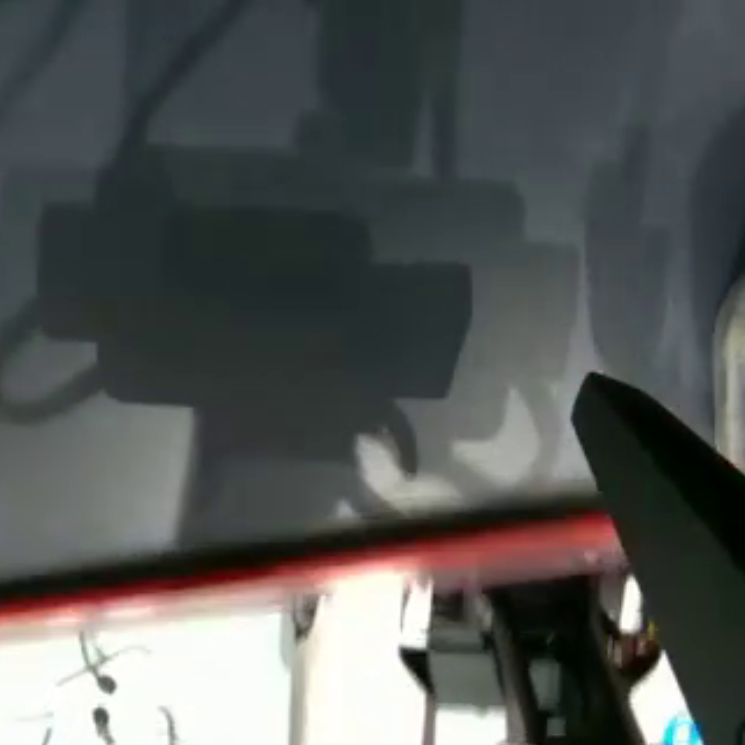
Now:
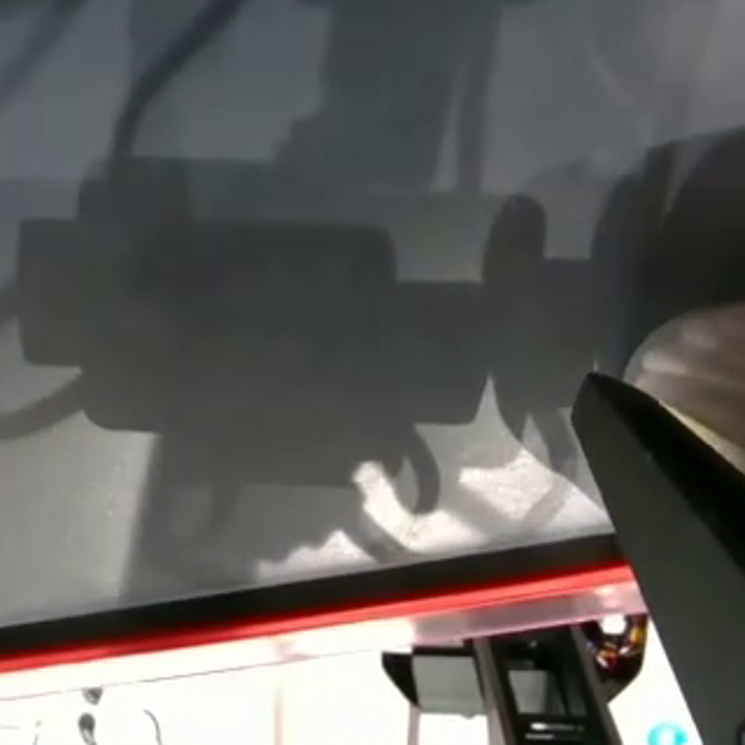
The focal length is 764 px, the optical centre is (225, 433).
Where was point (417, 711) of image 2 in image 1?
[434, 702]
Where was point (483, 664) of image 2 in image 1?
[502, 655]
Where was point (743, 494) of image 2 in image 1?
on the gripper
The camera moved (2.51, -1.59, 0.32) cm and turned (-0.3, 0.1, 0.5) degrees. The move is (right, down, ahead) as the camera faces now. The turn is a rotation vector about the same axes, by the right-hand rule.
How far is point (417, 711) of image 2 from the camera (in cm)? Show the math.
Match in image 1: (434, 702)
Lens distortion: small
Corrected for the turn = (434, 702) rotated by (0.3, -0.1, -0.5) degrees = (435, 696)
Parallax in x = 435 − 417 = 18 px
Pixels from centre = 435 − 225 = 210 px
Depth = (focal length × move right − pixels from centre × move ahead) / parallax = (764 × 2.51 − 210 × 0.32) / 18 = (1917.64 − 67.2) / 18 = 1850.44 / 18 = 102.8 cm
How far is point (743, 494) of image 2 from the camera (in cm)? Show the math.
Match in image 1: it moves with the camera, so can't triangulate
Estimated depth ≈ 9.9 cm
